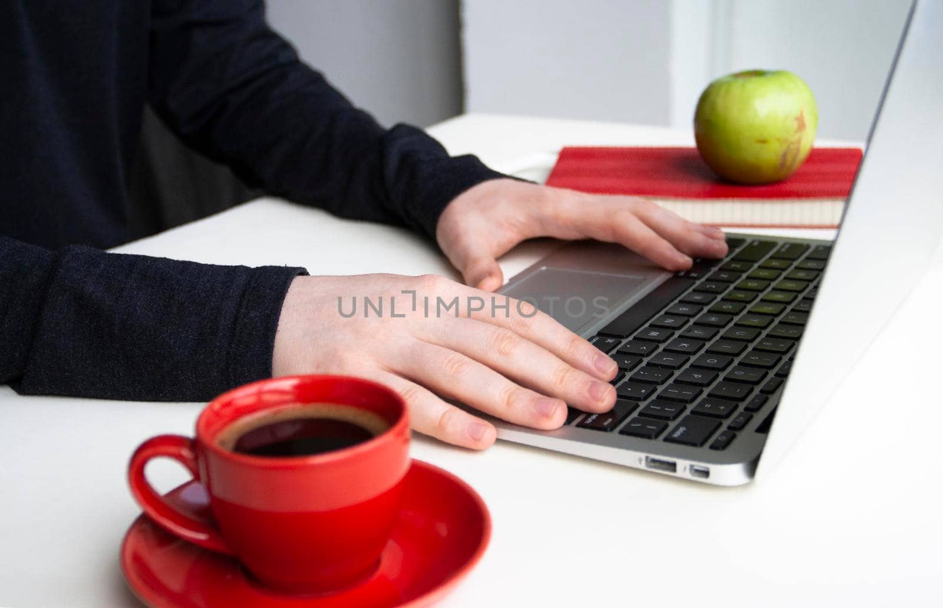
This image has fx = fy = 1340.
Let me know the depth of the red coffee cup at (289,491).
About 0.525 m
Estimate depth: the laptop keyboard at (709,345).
About 0.733 m
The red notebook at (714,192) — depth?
About 0.979 m
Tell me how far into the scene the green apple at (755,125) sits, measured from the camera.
About 0.976 m
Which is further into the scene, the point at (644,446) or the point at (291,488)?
The point at (644,446)
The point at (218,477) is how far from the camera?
About 0.532 m
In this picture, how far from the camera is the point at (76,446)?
About 0.676 m
